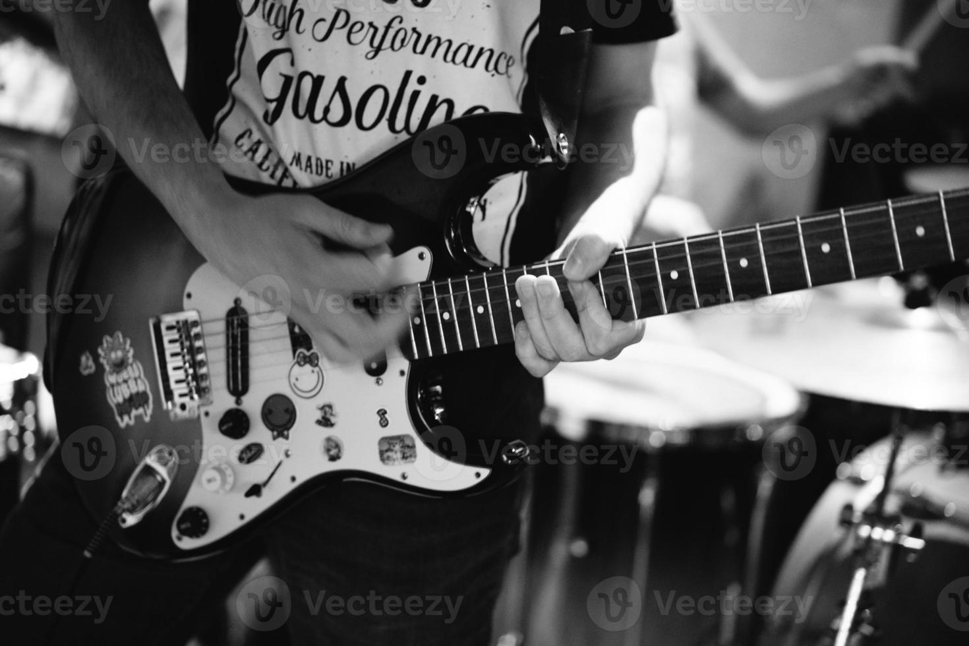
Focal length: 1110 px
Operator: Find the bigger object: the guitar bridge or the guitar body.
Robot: the guitar body
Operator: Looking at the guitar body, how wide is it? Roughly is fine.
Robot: about 0.29 m
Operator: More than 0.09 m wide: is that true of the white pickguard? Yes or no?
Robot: yes
